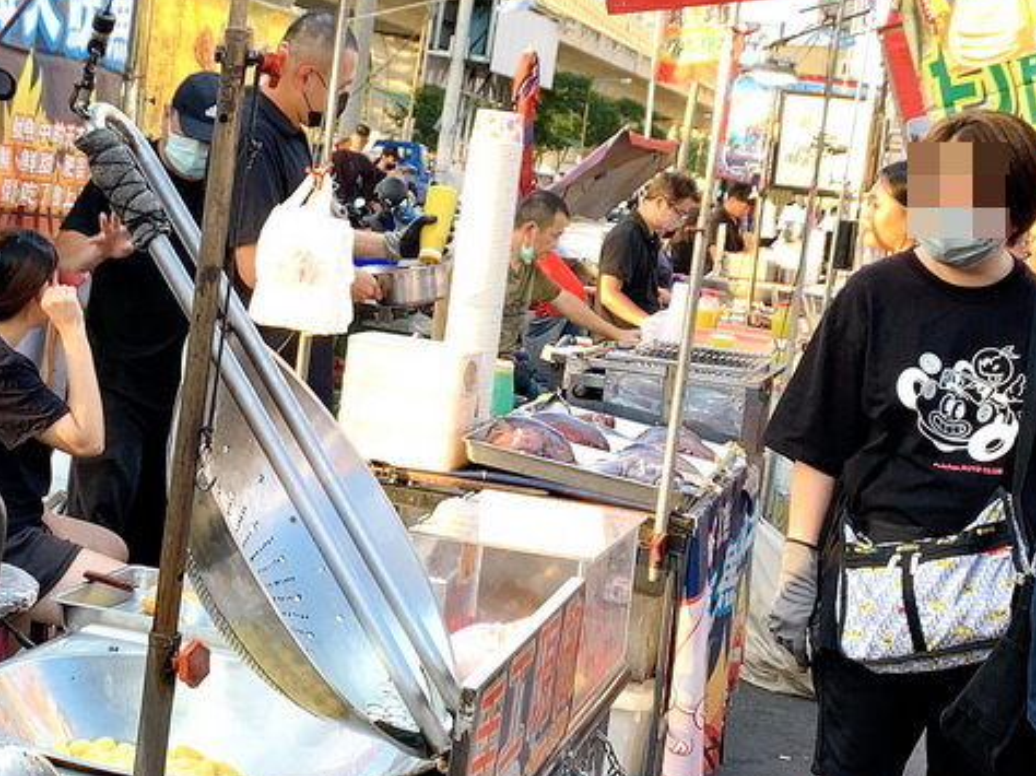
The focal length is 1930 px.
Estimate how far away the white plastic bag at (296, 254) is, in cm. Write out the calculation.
Opposite edges: (320, 171), (300, 334)
Real span ≈ 36.7 cm
Apparent span = √((320 − 300)² + (334 − 171)²) = 164 px
Depth = focal length × real span ÷ apparent span = 1930 × 36.7 ÷ 164 = 431.9 cm
